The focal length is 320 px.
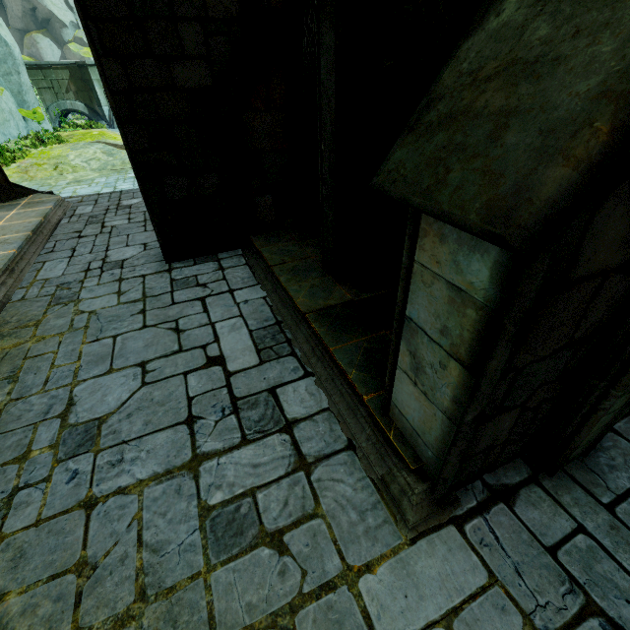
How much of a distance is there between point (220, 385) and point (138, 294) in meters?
2.90

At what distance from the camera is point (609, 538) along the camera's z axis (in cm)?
241

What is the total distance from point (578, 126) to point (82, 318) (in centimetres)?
613

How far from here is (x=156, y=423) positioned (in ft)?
11.2

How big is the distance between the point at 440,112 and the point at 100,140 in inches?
839

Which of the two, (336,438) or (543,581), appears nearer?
(543,581)

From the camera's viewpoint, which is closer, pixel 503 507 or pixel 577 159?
pixel 577 159

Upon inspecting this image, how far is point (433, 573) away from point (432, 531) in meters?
0.28

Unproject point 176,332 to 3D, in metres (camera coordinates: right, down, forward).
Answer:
(-2.05, 0.26, 4.67)

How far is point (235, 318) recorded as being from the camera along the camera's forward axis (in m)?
4.89

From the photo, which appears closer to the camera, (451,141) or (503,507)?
(451,141)

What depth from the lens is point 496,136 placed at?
1.24m

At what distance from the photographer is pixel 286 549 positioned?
244cm

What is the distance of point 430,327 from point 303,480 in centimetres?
184

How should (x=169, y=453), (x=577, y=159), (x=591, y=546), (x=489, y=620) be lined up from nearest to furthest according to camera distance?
1. (x=577, y=159)
2. (x=489, y=620)
3. (x=591, y=546)
4. (x=169, y=453)

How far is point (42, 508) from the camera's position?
2754mm

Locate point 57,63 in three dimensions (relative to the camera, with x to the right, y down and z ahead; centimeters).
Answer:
(-2005, -1959, 2453)

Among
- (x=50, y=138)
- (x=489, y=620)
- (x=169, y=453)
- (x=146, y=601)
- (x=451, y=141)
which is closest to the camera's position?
(x=451, y=141)

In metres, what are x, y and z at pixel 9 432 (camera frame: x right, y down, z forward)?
(-3.29, 1.26, 3.39)

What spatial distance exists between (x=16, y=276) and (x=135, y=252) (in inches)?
83.8

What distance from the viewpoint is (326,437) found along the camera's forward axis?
3.19 metres

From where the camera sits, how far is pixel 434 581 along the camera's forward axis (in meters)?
2.25

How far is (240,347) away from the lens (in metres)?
4.35
